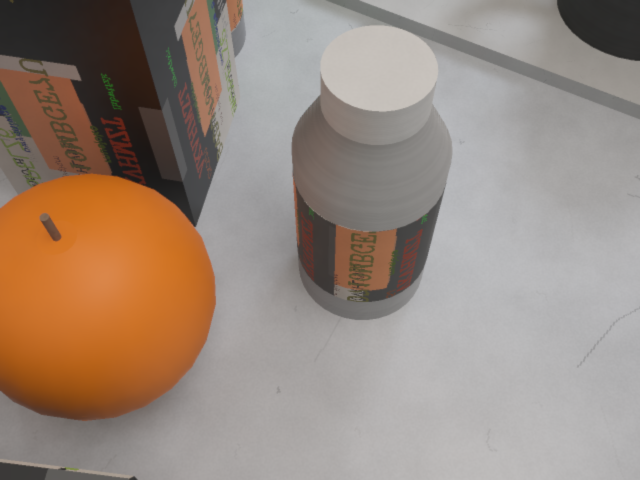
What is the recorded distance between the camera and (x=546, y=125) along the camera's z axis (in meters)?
0.302

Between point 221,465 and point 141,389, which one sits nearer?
point 141,389

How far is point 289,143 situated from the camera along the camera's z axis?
297 mm

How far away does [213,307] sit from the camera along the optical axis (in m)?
0.222

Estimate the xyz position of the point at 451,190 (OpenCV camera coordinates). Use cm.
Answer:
(5.3, -2.0, 28.4)

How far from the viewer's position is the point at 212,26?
0.253m

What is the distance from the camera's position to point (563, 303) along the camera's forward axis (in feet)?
0.847

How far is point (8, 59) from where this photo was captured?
21.0cm

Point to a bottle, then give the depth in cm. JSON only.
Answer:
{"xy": [369, 173], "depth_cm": 18.8}

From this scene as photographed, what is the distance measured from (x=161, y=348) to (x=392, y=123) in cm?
8.9

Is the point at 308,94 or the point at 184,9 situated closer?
the point at 184,9

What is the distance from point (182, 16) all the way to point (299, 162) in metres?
0.064

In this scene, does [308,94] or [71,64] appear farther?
[308,94]

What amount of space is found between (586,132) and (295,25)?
0.141 m

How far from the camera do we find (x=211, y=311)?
0.220 m

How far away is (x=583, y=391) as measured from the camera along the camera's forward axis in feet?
0.790

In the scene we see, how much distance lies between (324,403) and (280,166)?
4.01 inches

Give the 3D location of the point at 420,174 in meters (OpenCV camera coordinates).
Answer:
(0.027, -0.018, 0.192)
